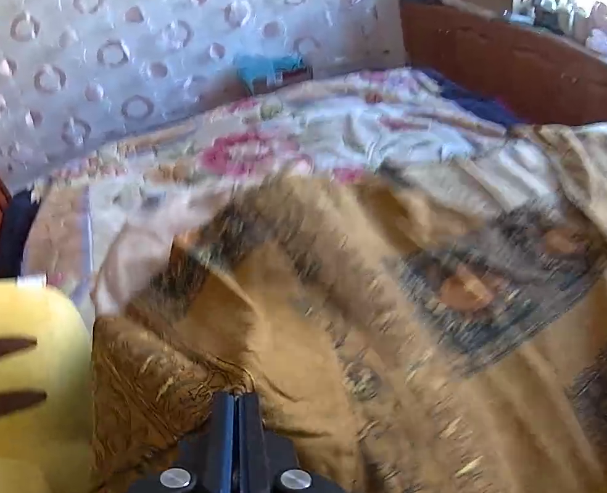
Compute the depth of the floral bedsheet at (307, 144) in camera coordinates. approx. 94.8 cm
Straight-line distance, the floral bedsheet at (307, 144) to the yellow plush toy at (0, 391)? approx. 84.9 cm
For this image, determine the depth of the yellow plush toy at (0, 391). approx. 25.1 cm
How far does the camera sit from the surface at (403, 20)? approx. 188.2 cm
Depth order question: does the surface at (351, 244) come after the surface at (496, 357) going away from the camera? yes
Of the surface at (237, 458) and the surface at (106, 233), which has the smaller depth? the surface at (237, 458)
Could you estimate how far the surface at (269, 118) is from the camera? approx. 108.4 cm
